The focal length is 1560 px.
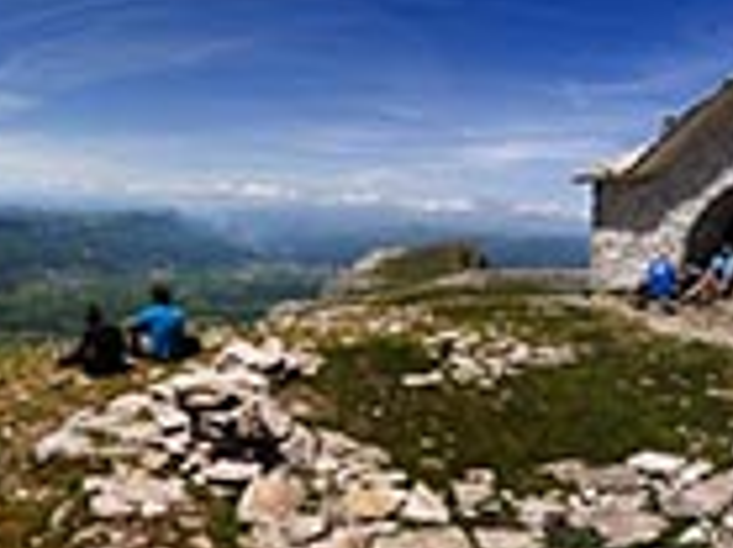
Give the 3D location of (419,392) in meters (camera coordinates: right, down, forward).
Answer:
(1.01, 2.44, 32.68)

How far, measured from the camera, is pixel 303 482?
1113 inches

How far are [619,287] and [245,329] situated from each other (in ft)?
49.6

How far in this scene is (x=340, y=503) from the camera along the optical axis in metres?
27.7

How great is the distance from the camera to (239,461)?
28.8 meters

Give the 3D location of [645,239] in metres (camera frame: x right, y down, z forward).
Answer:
(8.32, -1.06, 48.23)

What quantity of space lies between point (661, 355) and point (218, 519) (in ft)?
42.8

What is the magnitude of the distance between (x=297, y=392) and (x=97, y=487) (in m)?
5.85

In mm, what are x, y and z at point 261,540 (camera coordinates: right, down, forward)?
(-1818, 4435, 26290)

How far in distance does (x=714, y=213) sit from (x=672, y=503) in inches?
803

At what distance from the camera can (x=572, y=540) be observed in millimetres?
27113

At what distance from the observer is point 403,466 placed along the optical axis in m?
29.6

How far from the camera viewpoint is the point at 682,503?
93.1ft

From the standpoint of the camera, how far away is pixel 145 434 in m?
29.1

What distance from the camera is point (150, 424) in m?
29.5

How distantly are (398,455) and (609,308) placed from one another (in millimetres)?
13627

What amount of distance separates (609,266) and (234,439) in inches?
901

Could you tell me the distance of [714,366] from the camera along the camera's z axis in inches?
1387
